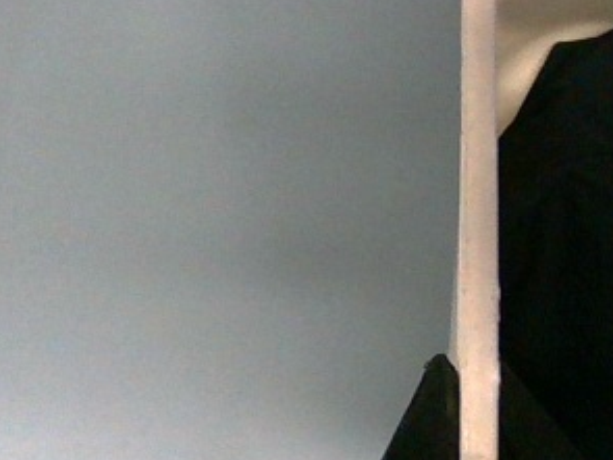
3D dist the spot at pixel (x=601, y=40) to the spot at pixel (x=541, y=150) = 47 millimeters
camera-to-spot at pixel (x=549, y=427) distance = 83 millimeters
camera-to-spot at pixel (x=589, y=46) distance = 278 millimeters
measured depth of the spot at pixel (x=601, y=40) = 279 millimeters
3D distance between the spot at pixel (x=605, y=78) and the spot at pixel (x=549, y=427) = 216 millimeters
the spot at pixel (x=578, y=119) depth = 269 millimeters
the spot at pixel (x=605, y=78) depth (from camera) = 272 millimeters
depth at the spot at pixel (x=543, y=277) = 255 millimeters
